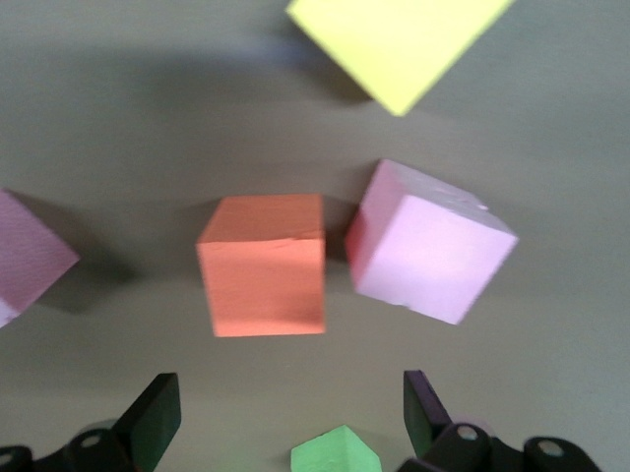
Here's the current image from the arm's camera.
Which way, left or right, should the orange block located at (261,243) be dragged across the image to reach the yellow block located at (395,46)? right
With the gripper camera view in mind, would the orange block located at (261,243) be narrower than 0.03 m? Return a boolean. false
which way does the orange block located at (261,243) need to move to get to the pink cube located at (427,246)? left or right? right
To drag the pink cube located at (427,246) across to the yellow block located at (395,46), does it go up or down in the image? up
